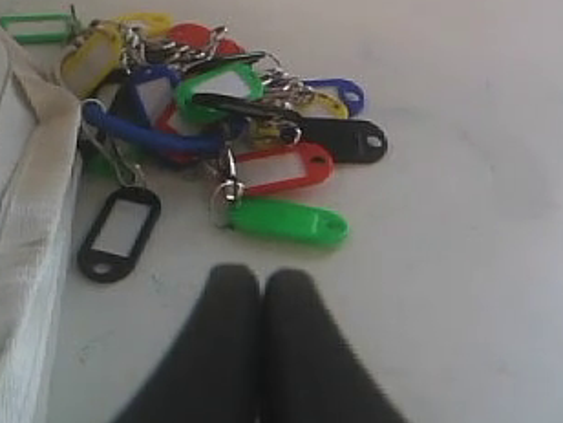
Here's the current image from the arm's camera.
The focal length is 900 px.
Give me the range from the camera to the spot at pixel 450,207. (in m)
The spot at pixel 450,207 sits about 0.377 m away.
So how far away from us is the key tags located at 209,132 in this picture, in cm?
I'd estimate 37.3 cm.
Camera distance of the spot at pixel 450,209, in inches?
It's about 14.8 in away.
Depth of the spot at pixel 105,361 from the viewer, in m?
0.309 m from the camera.
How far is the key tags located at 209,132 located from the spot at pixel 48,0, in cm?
~15.2 cm
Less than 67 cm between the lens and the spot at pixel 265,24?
yes
